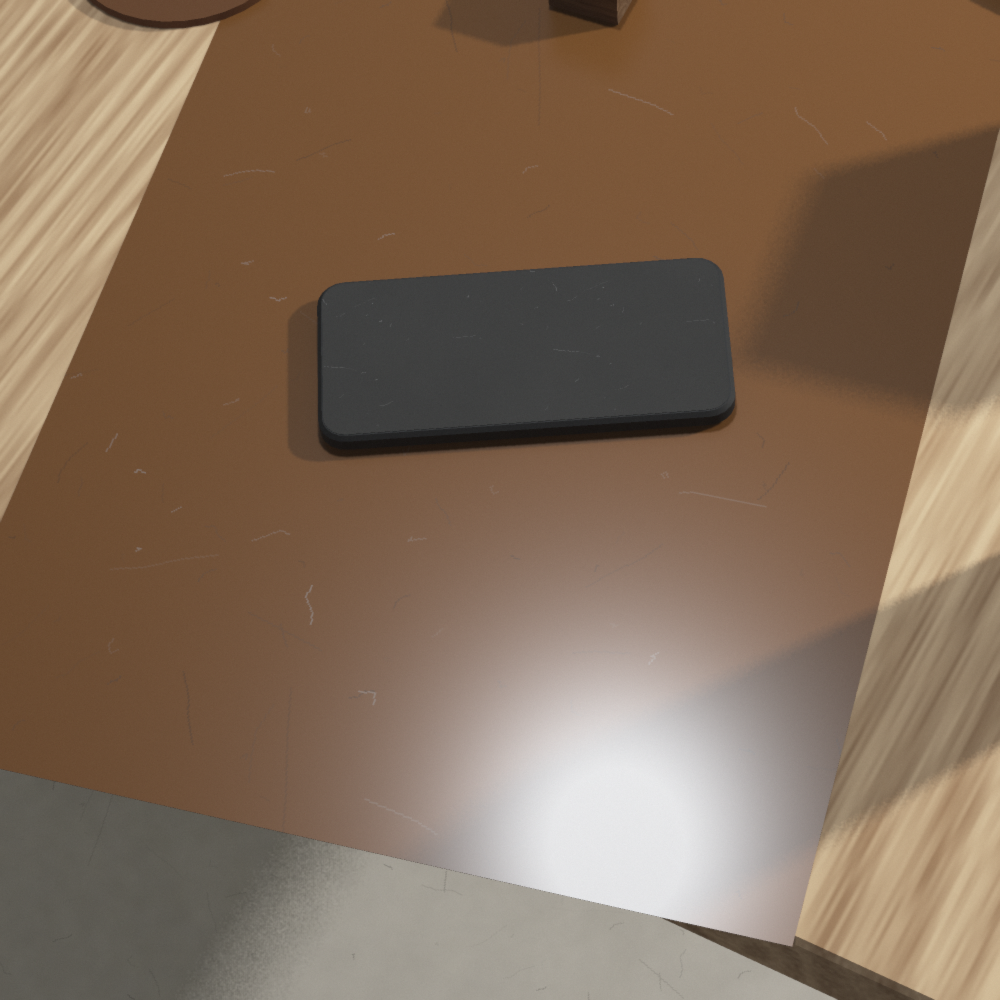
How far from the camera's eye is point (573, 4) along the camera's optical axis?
124.1 cm

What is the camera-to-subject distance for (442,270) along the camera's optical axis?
1177mm

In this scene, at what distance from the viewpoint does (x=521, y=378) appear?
113.7 centimetres

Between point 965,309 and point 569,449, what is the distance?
0.155m

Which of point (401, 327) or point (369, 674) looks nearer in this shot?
point (369, 674)

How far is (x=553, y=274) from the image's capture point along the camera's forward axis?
116.2 cm

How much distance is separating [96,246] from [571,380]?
0.640ft

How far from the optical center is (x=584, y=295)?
115.6cm

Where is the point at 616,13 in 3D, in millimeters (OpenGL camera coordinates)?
(45, 190, -1234)

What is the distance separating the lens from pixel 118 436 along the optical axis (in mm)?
1144

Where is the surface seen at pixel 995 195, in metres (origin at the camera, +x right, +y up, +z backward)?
(0.185, 0.114, -1.181)

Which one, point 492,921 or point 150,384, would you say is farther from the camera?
point 492,921

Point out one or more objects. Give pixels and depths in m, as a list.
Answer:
- phone (524, 354): 1.143 m

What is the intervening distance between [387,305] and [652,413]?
0.359 feet

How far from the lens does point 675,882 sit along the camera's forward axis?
40.50 inches

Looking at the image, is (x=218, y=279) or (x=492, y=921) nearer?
(x=218, y=279)

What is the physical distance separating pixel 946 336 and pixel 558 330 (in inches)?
5.53

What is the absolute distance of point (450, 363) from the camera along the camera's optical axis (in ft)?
3.748
